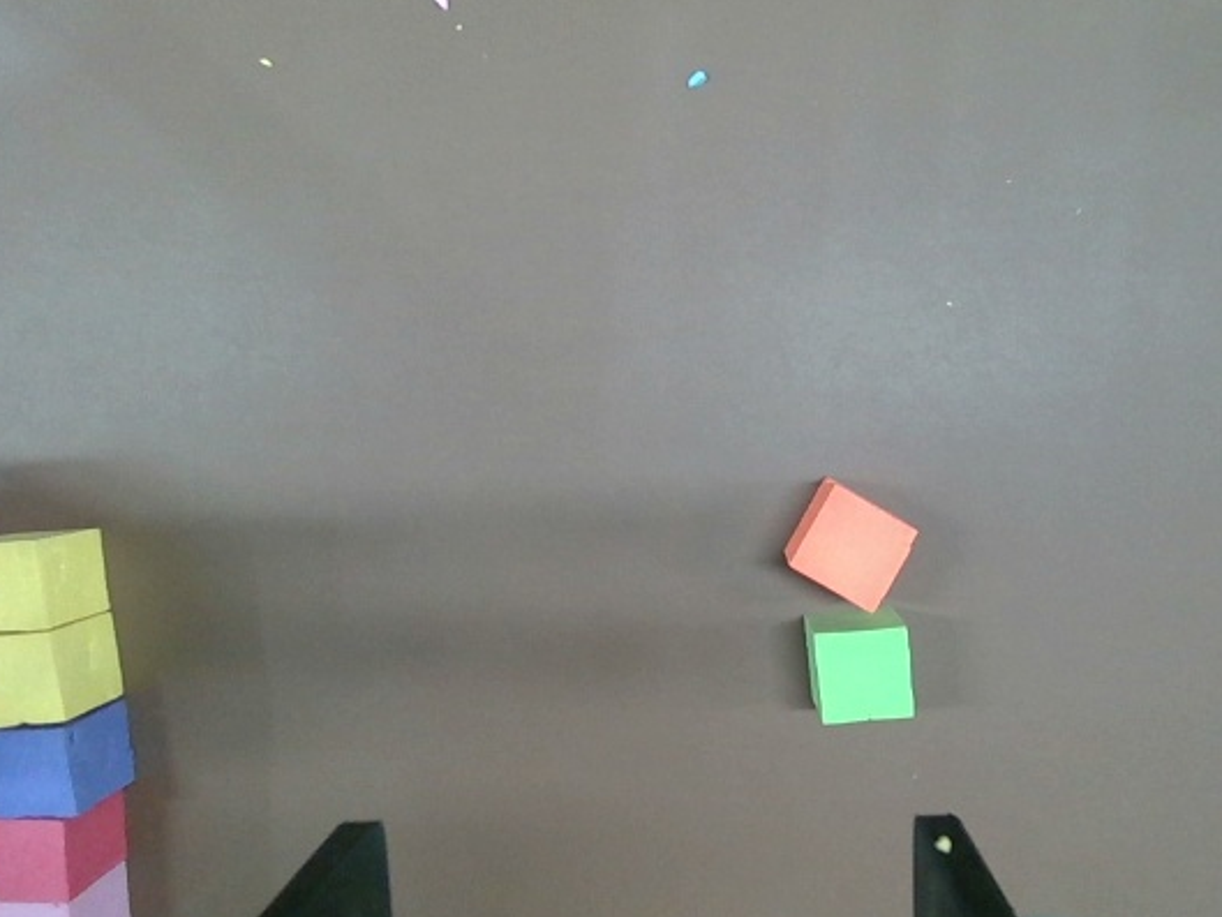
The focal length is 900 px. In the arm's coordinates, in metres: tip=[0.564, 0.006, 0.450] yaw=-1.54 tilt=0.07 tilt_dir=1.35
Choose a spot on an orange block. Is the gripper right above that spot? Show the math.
Orange block: at (851, 543)
Where the gripper would land: (733, 526)
Error right in the image ~ 0.075 m
Error up in the image ~ -0.003 m
Image right, in the arm's axes = (cos(yaw), sin(yaw)) = (cos(-1.54), sin(-1.54)) = (0.031, -1.000)
Image up, in the arm's axes = (-sin(yaw), cos(yaw)) = (1.000, 0.031)
Move = error right * image right + error up * image up = 0.075 * (0.031, -1.000) + (-0.003) * (1.000, 0.031) = (-0.001, -0.075) m
New position = tip + move = (0.564, 0.006) + (-0.001, -0.075) = (0.563, -0.069) m
Length of the move = sqrt((-0.001)**2 + (-0.075)**2) = 0.075 m
Lined up (within 0.02 m)? 0.075 >= 0.02, so no
